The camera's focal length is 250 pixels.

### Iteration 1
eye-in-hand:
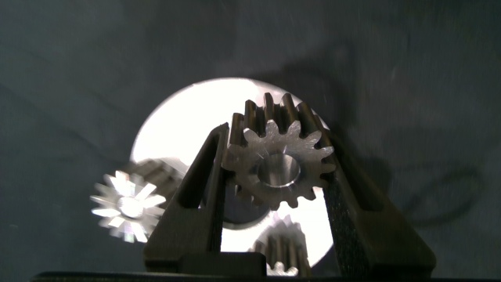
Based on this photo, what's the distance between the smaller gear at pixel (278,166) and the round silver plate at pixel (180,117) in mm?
around 81 mm

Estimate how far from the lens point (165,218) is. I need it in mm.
around 74 mm

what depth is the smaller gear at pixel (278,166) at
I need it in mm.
around 100 mm

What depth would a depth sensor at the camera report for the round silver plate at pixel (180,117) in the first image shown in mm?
around 155 mm

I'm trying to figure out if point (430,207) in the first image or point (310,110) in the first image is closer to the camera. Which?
point (310,110) in the first image


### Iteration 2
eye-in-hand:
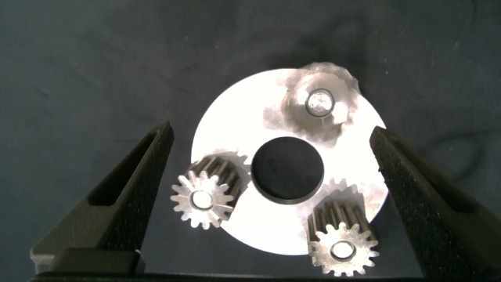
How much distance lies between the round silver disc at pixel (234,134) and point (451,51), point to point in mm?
around 140 mm

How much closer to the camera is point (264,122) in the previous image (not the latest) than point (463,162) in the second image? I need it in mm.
72 mm

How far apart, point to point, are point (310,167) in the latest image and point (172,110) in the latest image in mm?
around 106 mm

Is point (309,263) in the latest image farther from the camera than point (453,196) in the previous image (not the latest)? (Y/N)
Y

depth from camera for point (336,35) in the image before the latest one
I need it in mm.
around 141 mm

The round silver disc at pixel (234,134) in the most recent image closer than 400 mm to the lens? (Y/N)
Y

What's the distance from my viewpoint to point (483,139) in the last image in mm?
around 159 mm

